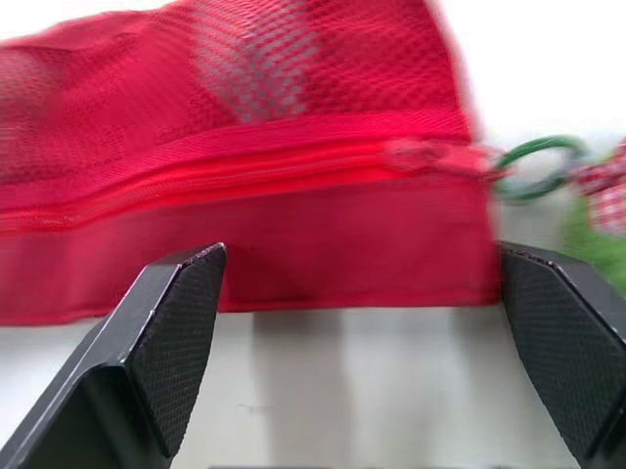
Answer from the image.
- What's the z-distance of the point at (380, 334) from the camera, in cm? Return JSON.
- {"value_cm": 10.2}
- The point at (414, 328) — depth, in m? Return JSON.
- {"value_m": 0.100}
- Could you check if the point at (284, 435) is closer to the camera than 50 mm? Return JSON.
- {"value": false}
